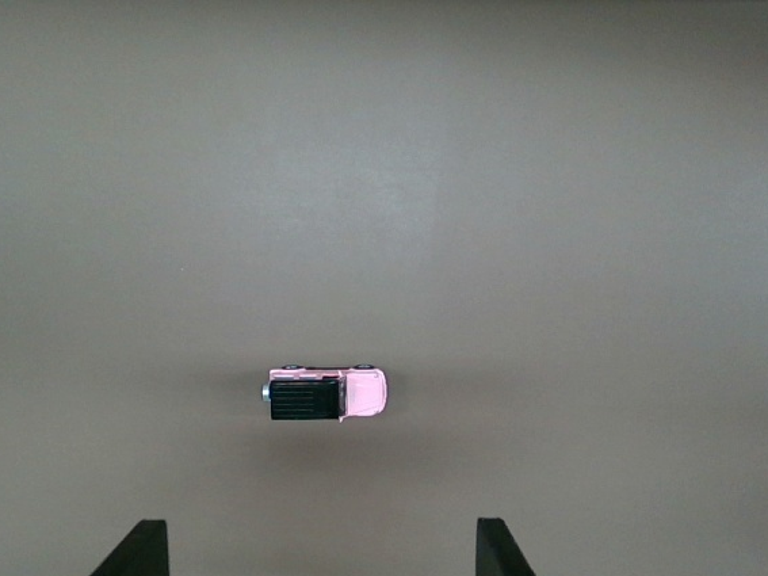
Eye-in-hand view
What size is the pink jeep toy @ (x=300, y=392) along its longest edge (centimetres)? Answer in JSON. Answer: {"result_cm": 13.0}
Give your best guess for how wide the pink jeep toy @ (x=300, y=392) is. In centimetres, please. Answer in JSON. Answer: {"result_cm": 5.3}
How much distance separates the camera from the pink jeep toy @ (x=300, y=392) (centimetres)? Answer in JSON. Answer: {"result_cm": 53.8}
